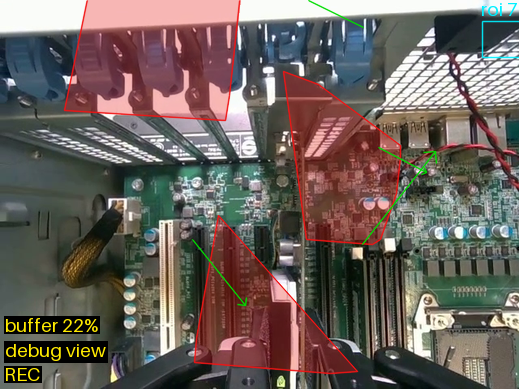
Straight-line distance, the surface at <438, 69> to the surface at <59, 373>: 9.0 inches.
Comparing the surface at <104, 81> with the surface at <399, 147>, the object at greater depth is the surface at <399, 147>.
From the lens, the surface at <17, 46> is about 3.8 inches away.
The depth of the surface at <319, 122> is 5.0 inches.
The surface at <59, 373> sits 6.4 inches from the camera.
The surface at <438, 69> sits 5.1 inches from the camera.
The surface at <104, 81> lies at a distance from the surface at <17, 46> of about 1.0 inches.
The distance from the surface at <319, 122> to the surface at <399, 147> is 3.9 inches.
